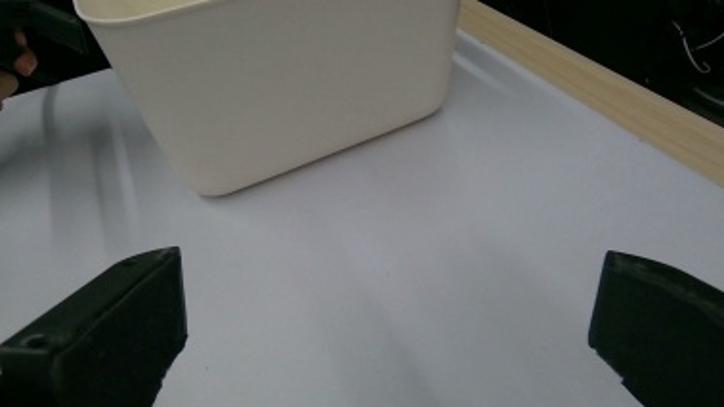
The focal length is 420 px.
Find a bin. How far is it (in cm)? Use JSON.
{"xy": [274, 86], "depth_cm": 27.7}
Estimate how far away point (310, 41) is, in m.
0.264
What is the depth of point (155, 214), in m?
0.331
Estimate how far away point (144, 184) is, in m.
0.355
